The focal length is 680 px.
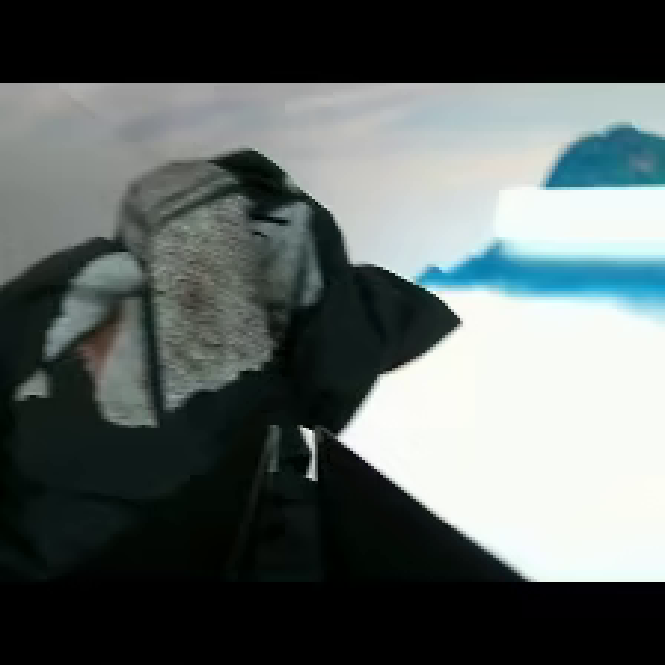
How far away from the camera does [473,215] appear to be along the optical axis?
41.2cm

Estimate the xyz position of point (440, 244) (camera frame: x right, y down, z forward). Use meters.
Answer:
(0.093, -0.076, 0.418)

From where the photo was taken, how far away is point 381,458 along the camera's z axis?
0.406 meters

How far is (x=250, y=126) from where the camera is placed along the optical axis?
47.8cm

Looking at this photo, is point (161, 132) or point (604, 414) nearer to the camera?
point (604, 414)

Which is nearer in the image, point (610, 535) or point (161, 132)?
point (610, 535)

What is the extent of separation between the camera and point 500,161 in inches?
16.14

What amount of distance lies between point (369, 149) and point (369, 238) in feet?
0.196

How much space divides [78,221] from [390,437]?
0.297 metres

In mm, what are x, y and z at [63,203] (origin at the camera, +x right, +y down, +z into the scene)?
(-176, -130, 533)

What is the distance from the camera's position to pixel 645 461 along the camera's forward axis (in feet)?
1.162

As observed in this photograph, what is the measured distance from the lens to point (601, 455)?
1.193ft

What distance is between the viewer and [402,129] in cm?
43.6

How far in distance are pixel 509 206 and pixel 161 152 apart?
0.255 m

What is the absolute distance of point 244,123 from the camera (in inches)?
18.93

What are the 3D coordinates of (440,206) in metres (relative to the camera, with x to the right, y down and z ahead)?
(0.094, -0.100, 0.420)

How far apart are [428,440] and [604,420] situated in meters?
0.094

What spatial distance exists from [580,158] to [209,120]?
0.254 metres

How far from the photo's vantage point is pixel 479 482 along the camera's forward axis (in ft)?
1.267

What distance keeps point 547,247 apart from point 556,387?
0.079 m
